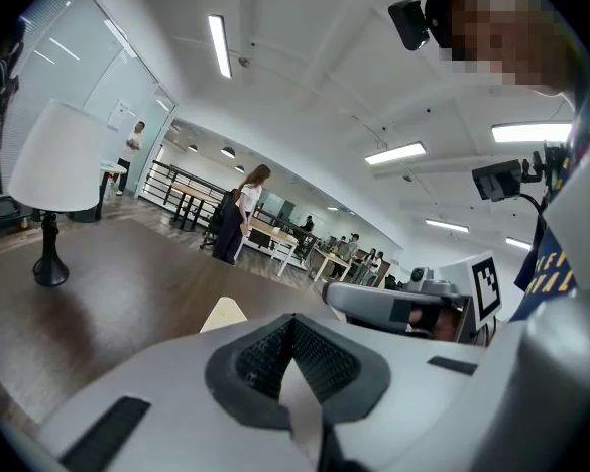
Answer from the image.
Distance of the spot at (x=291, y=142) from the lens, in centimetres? 327.2 cm
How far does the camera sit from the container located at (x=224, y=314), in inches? 12.2 in
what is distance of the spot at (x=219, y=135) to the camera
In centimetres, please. 284.9 cm
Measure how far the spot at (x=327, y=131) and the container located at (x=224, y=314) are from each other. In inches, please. 161.9 in
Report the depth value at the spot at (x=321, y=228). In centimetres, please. 526.3 cm
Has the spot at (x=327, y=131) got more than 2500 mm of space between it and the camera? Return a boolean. true
